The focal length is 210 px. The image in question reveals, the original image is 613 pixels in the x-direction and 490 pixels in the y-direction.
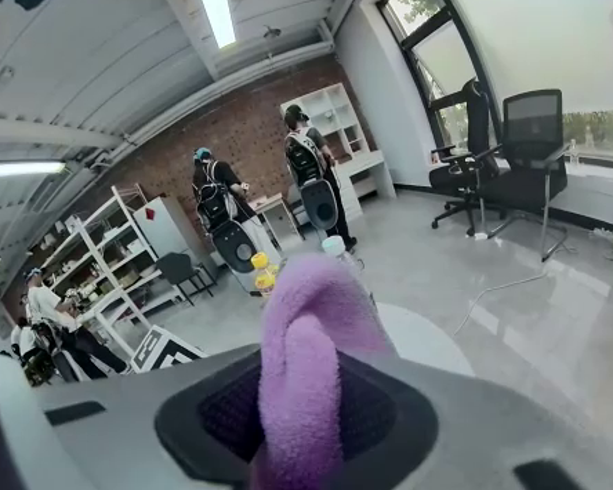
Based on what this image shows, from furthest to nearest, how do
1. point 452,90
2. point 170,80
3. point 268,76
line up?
point 268,76 > point 170,80 > point 452,90

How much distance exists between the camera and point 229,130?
2.85m

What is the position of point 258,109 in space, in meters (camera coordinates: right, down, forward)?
(-0.729, -2.101, 2.818)

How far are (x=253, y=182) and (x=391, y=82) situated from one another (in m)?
2.43

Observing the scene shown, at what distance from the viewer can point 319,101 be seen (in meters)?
2.71

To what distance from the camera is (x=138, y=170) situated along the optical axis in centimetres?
274.9

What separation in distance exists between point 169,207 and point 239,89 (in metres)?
2.11

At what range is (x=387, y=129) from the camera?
2722 millimetres

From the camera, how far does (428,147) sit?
227.3 centimetres

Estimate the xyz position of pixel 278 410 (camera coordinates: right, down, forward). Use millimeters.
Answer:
(-12, 76, 80)

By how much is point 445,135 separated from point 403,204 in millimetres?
1059

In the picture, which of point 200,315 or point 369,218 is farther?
point 369,218

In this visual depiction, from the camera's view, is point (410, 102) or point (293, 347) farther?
point (410, 102)

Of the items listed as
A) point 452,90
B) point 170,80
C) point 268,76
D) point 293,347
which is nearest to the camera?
point 293,347

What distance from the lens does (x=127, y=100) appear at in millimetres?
1861

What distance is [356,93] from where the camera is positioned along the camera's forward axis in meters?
2.90

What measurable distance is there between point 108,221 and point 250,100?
3.25 metres

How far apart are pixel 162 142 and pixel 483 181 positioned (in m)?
4.08

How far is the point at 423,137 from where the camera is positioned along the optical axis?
222.5 cm

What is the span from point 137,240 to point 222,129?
2127 mm

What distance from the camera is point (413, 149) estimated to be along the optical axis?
8.037 feet

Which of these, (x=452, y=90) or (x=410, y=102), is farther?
(x=410, y=102)

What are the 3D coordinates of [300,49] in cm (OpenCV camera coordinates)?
(-6.9, -278.5, 227.0)
